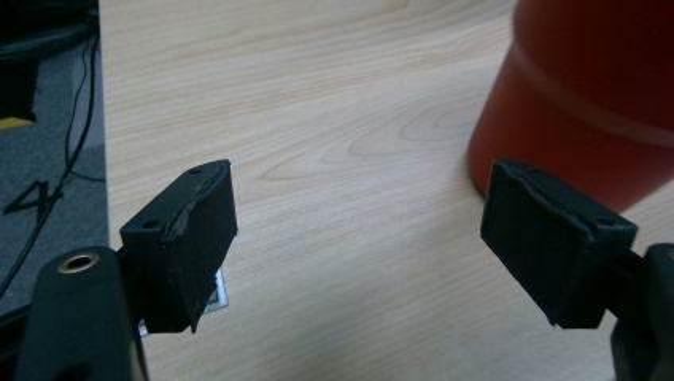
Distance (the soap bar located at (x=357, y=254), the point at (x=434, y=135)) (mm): soap bar not visible
can see the cup: Y
